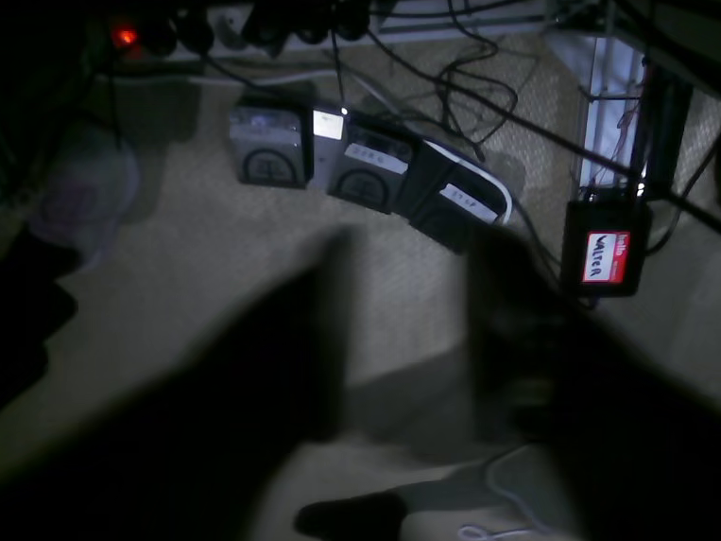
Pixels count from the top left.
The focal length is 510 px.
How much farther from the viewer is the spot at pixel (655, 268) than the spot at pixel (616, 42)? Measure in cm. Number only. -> 22.0
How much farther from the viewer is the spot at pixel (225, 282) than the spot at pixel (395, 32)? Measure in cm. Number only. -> 29.3
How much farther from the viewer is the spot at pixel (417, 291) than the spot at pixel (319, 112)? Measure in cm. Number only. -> 12.1
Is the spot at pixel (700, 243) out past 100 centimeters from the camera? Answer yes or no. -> no
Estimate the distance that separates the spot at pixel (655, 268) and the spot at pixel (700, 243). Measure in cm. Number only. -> 6.9
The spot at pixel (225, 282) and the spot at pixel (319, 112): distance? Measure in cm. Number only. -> 32.1
